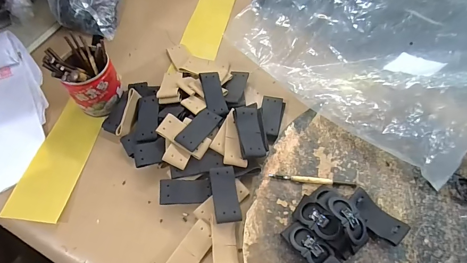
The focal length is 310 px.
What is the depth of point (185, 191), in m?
0.33
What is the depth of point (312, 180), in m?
0.33
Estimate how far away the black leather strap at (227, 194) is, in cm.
32.8
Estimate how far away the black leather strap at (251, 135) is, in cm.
35.8
